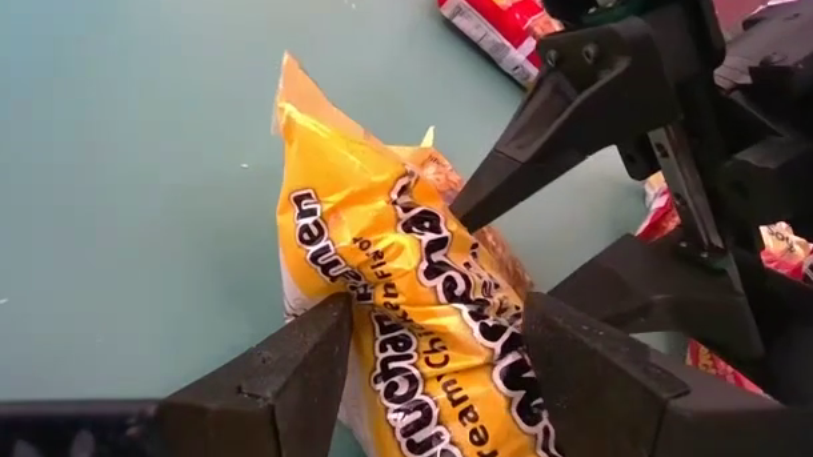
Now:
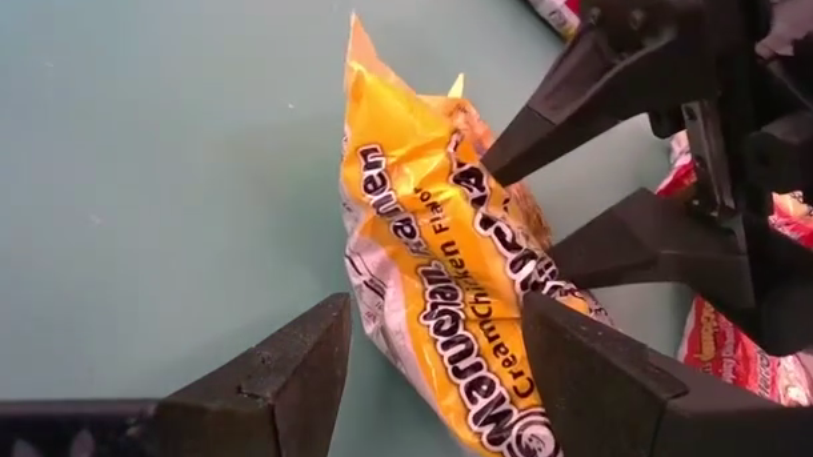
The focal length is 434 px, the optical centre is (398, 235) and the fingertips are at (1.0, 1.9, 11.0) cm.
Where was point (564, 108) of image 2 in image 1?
[530, 145]
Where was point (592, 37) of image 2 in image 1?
[551, 81]
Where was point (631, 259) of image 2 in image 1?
[623, 306]
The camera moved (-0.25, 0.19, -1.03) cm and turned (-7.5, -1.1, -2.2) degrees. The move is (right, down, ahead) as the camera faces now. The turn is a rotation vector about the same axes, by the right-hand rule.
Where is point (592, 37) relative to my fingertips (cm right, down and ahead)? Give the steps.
In image 1: (551, 81)
Lens distortion: too large to triangulate
Depth ~ 14.6 cm
Right of the camera = (x - centre x) * depth / focal length = (592 - 398) * 14.6 / 434 = 6.5 cm
Down from the camera = (y - centre y) * depth / focal length = (37 - 235) * 14.6 / 434 = -6.7 cm
From the fingertips = (right, down, depth) - fingertips = (6.5, -6.7, 14.6) - (1.0, 1.9, 11.0) = (5.5, -8.6, 3.6) cm
Between the fingers? no
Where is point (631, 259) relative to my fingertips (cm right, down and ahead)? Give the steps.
In image 1: (623, 306)
Lens distortion: small
Corrected for the turn = (623, 306) rotated by (7.5, 1.1, 2.2) degrees = (629, 258)
Parallax in x = 629 - 631 = -2 px, too small to triangulate
Depth ~ 16.0 cm
Right of the camera = (x - centre x) * depth / focal length = (631 - 398) * 16.0 / 434 = 8.6 cm
Down from the camera = (y - centre y) * depth / focal length = (259 - 235) * 16.0 / 434 = 0.9 cm
From the fingertips = (right, down, depth) - fingertips = (8.6, 0.9, 16.0) - (1.0, 1.9, 11.0) = (7.6, -1.0, 5.0) cm
Between the fingers? no
